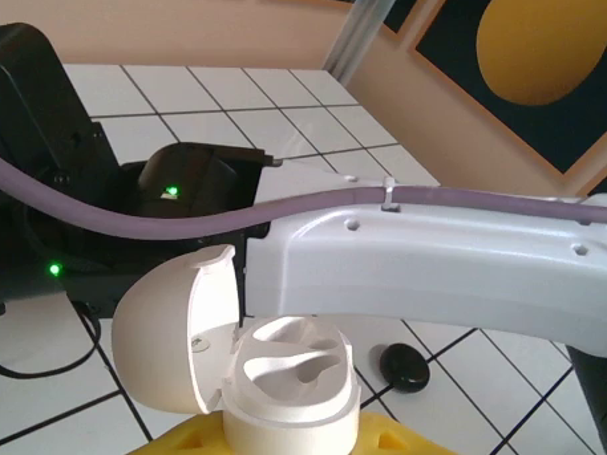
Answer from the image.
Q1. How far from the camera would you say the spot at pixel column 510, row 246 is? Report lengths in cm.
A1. About 21.6 centimetres.

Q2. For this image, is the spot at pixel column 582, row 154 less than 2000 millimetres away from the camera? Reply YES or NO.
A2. YES

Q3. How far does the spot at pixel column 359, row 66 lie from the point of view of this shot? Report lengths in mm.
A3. I'd say 956 millimetres.

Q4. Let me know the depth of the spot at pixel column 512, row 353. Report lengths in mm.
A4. Its depth is about 601 millimetres.

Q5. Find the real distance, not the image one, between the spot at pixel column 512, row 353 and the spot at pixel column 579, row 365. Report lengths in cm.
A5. Estimated: 33.7 centimetres.

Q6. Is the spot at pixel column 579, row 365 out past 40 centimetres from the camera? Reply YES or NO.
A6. NO

